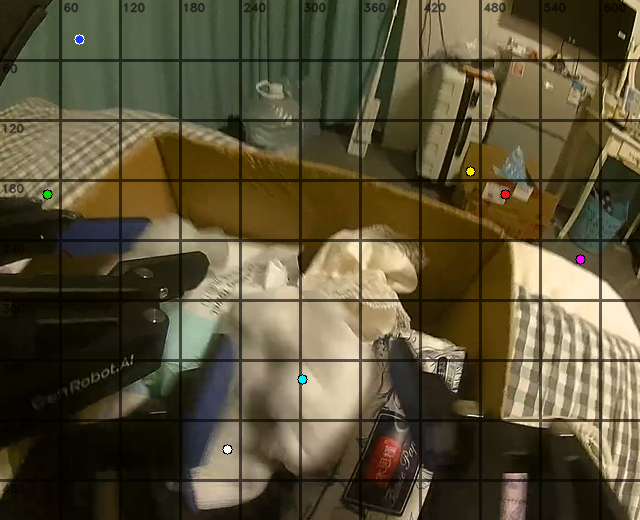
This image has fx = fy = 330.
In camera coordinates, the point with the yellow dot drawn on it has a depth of 53 inches.
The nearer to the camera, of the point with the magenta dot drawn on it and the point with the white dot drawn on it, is the point with the white dot drawn on it.
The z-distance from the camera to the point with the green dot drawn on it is 11 inches.
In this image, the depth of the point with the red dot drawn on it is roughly 45 inches.
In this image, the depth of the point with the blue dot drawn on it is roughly 28 inches.
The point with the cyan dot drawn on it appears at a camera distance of 4 inches.
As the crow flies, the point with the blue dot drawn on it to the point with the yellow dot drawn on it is 65 inches.
